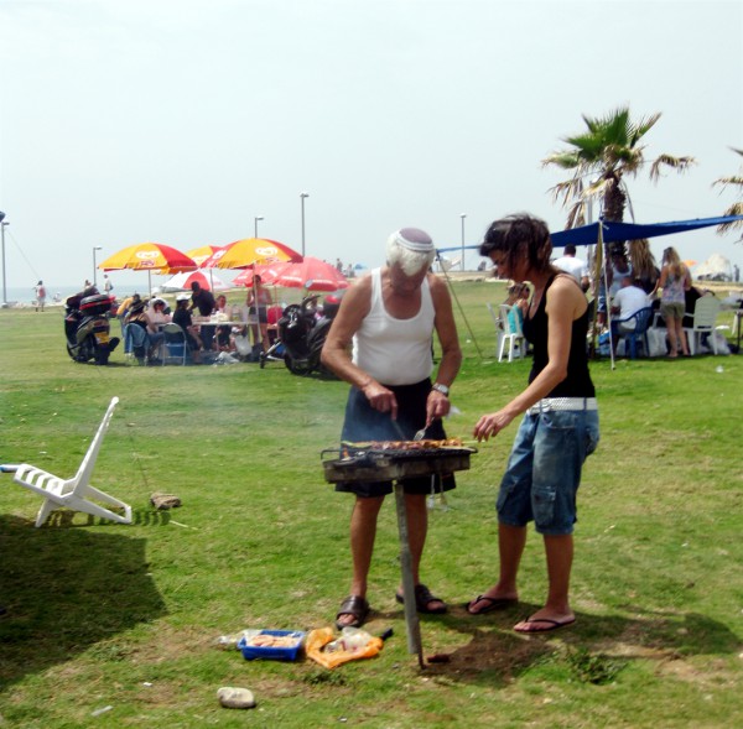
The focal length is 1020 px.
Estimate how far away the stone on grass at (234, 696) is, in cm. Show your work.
Edges: (216, 697), (255, 699)
Actual size: about 14.7 cm
Size in pixels = sqrt((255 - 216)^2 + (699 - 697)^2) = 39 px
Distance = focal length * actual size / size in pixels = 1020 * 14.7 / 39 = 384.5 cm
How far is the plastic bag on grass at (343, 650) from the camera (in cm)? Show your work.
Edges: (304, 643), (382, 649)
Actual size: about 33.6 cm
Size in pixels = sqrt((382 - 304)^2 + (649 - 643)^2) = 78 px
Distance = focal length * actual size / size in pixels = 1020 * 33.6 / 78 = 439.4 cm
